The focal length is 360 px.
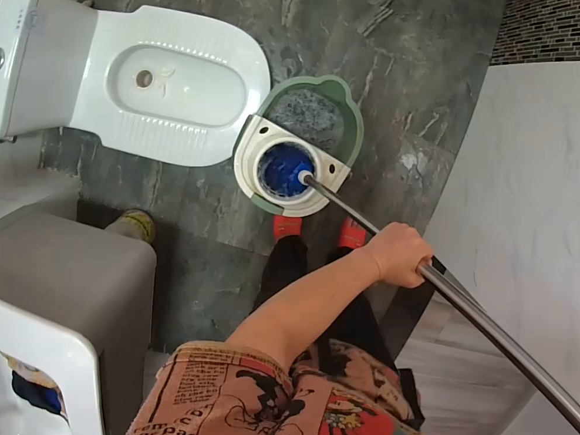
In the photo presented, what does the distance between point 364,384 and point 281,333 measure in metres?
0.160

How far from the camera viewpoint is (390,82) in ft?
3.690

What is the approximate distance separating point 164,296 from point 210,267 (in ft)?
0.745

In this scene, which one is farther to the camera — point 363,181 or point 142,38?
point 363,181

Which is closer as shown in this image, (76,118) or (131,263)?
(131,263)

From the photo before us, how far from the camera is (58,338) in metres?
0.479

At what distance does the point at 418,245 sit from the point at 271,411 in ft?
1.118

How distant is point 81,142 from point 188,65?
1.563 ft

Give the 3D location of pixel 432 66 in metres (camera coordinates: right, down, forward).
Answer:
(0.483, -0.523, 1.092)

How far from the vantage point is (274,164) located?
3.045 feet

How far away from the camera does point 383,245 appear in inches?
20.61

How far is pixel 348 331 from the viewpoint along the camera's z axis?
24.55 inches

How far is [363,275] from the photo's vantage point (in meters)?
0.485

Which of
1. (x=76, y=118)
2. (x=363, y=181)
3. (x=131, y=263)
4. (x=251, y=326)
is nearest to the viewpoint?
(x=251, y=326)

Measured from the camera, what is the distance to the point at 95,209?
46.62 inches

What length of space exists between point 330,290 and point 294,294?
0.052 meters

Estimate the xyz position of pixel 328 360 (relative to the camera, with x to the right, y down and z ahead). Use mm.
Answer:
(51, 188, 448)

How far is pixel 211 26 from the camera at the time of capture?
0.905m

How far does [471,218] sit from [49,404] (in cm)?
121.8

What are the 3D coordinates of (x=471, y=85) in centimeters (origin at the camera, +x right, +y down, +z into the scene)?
(64.0, -47.7, 111.1)

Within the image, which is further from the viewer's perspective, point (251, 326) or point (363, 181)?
point (363, 181)

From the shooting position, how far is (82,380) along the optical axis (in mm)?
489

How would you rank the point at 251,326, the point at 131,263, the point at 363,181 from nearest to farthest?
the point at 251,326
the point at 131,263
the point at 363,181
